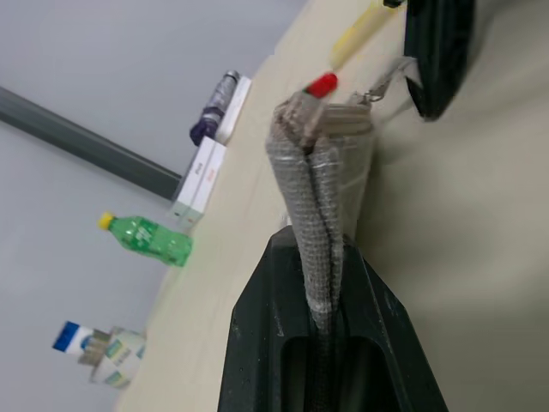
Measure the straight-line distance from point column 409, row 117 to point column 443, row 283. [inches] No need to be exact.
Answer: 4 inches.
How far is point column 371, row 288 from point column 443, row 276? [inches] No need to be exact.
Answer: 3 inches.
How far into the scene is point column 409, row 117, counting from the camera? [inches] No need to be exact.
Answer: 8 inches.
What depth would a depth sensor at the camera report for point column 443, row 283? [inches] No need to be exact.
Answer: 5 inches.
